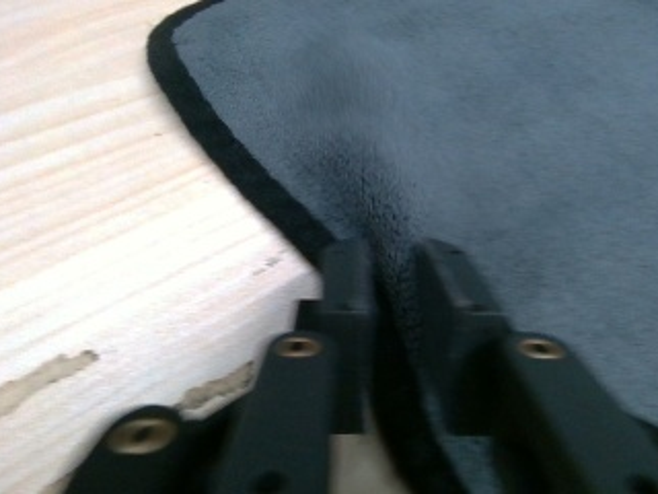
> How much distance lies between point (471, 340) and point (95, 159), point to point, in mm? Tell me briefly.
I get 120 mm.
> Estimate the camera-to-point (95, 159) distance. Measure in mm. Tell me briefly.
It's roughly 136 mm from the lens.
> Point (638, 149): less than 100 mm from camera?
no
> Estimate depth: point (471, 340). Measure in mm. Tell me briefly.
I'd say 73 mm.
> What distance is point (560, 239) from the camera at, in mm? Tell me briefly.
105 mm, roughly.
